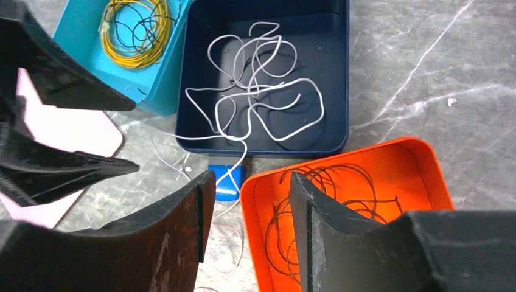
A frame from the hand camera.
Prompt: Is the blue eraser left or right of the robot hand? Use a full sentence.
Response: Horizontally, the blue eraser is offset from the gripper to the left.

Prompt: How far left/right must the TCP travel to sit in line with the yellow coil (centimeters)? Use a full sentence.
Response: In the left-right direction, the yellow coil is displaced from the claw by 17.9 centimetres left.

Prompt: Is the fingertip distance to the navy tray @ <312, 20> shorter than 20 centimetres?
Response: Nope.

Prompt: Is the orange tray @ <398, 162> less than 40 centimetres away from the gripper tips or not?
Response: Yep.

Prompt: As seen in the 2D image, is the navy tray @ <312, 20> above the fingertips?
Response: Yep.

